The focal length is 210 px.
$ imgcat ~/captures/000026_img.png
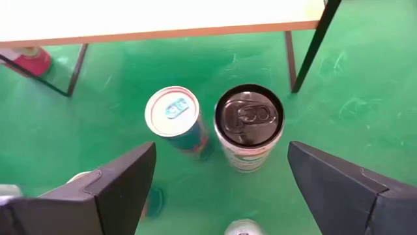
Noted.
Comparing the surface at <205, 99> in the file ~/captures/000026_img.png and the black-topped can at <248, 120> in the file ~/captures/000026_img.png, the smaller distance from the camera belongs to the black-topped can at <248, 120> in the file ~/captures/000026_img.png.
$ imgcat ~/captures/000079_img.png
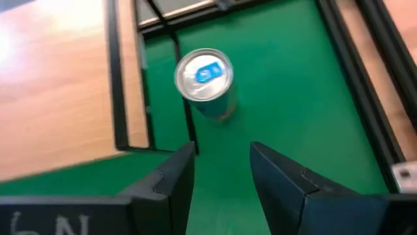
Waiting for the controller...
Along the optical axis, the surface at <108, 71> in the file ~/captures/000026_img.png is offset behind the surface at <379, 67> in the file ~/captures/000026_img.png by 81 mm.
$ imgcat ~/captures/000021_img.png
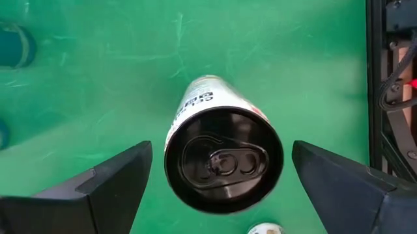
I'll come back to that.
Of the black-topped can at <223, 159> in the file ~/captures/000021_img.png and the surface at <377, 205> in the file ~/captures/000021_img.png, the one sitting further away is the black-topped can at <223, 159> in the file ~/captures/000021_img.png.
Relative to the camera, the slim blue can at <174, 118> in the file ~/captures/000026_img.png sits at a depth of 200 mm.
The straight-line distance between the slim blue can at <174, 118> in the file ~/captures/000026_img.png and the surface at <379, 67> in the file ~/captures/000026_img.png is 337 mm.
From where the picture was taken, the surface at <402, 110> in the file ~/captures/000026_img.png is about 302 mm away.
